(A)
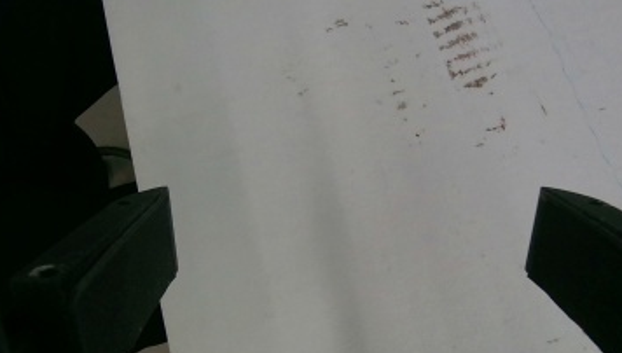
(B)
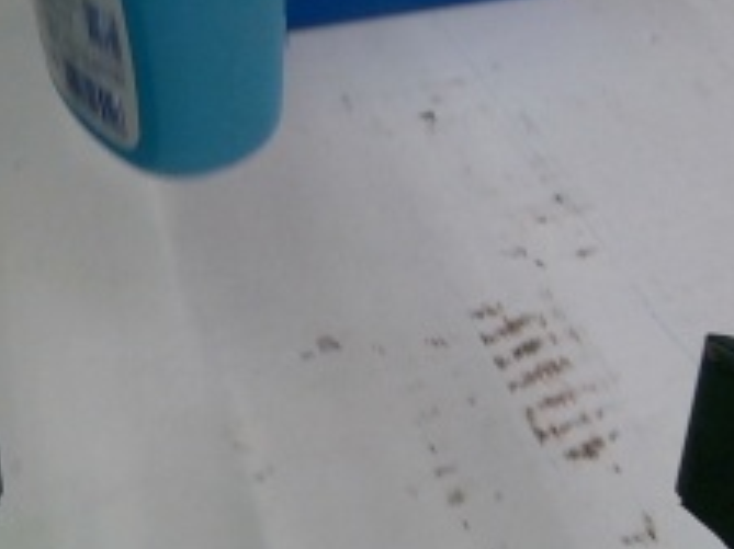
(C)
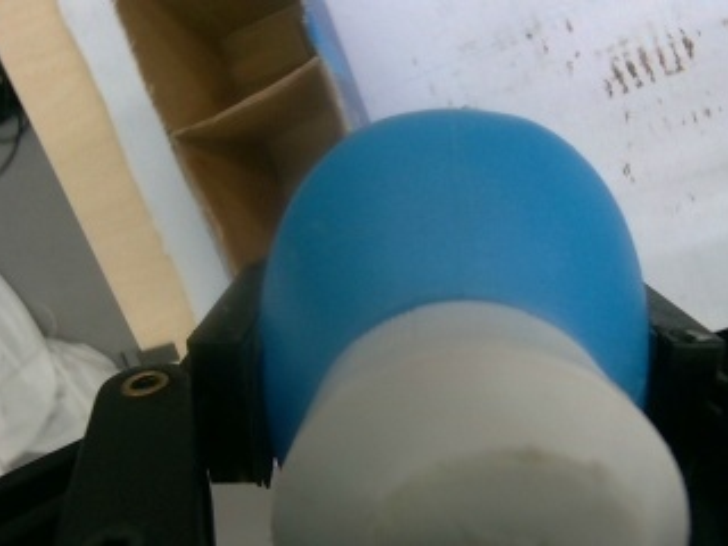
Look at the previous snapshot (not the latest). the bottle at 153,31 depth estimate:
145 mm
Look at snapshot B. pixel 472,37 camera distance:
413 mm
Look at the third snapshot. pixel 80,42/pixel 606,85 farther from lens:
pixel 80,42
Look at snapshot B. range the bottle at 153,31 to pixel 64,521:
165 mm
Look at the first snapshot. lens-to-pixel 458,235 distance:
238 mm
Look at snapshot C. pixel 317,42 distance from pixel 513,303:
244 mm
